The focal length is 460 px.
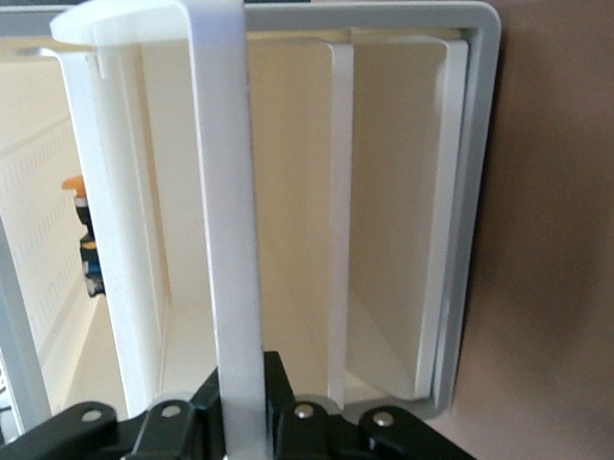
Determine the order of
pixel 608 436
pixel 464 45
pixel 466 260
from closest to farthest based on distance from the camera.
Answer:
1. pixel 608 436
2. pixel 464 45
3. pixel 466 260

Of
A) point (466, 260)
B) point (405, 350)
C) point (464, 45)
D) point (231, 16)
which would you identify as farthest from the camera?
point (405, 350)

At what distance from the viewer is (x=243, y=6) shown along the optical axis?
0.104 m

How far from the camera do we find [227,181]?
11.2 cm

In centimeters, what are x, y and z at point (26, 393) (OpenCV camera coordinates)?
(-16.7, 9.8, 26.7)

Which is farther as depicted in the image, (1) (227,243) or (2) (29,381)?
(2) (29,381)

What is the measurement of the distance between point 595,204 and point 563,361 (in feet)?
0.267

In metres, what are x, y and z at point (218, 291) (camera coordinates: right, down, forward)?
(-0.023, 0.016, 0.119)

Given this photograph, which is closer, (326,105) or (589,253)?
(589,253)

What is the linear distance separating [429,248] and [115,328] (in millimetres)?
203

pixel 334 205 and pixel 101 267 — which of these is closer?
pixel 101 267

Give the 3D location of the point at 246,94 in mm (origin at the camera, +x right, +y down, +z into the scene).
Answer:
(-15, -32, 108)

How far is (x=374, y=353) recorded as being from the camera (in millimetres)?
396

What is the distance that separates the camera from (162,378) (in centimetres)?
32.1

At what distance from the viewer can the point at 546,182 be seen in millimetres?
238

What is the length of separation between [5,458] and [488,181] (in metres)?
0.269

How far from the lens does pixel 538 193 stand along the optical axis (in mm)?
244

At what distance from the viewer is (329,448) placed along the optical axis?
0.330ft

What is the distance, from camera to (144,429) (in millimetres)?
109

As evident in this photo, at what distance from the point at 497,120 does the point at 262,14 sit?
147mm

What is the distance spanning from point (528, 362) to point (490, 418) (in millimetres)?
61

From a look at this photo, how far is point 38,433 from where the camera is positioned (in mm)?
104

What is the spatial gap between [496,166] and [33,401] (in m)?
0.311
